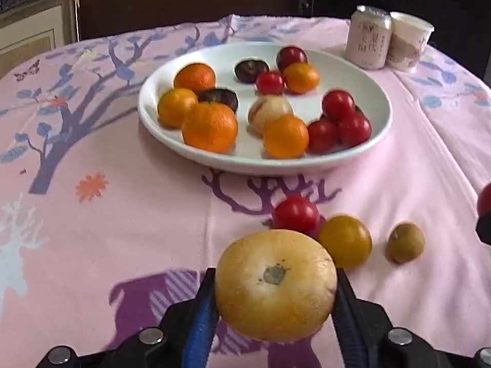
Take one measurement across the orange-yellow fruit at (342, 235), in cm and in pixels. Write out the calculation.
Actual span ≈ 3.5 cm
Edge pixels: (330, 218), (363, 262)
Apparent span = √((363 − 330)² + (262 − 218)²) = 55 px
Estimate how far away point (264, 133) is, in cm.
24.8
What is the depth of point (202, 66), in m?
0.303
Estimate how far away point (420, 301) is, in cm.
18.8
